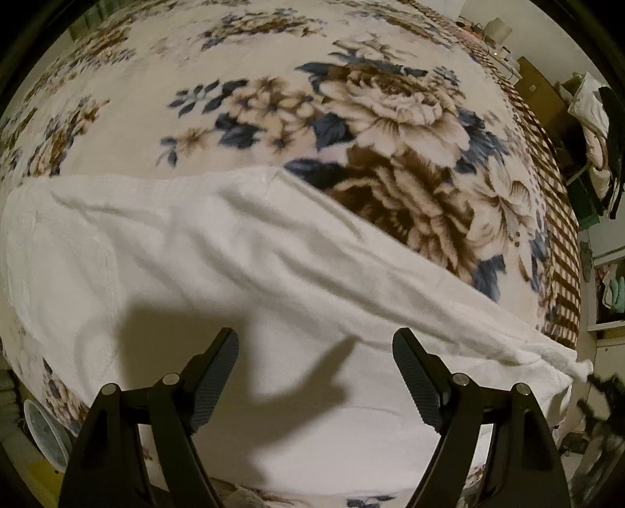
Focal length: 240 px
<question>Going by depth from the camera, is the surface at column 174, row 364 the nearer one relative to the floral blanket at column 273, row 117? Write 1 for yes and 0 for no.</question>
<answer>1</answer>
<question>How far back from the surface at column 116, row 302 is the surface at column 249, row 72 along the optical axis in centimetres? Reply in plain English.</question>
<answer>by 5.1 cm</answer>
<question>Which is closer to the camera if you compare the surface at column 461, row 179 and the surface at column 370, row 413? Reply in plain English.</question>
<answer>The surface at column 370, row 413.</answer>
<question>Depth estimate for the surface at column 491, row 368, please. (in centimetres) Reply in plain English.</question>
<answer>17.0 cm, roughly.</answer>
